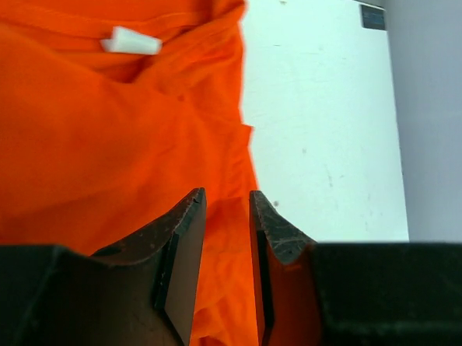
[INFO] fingertip-to-small white label @ (127, 40) lateral offset: 2.3 inches to the left
[INFO] fingertip approach distance the orange-red t-shirt @ (106, 136): 1.4 inches
[INFO] the orange-red t-shirt @ (106, 136) offset left or right of the gripper: 2.6 inches to the left
[INFO] end effector to the small white label @ (127, 40) axial: 3.1 inches
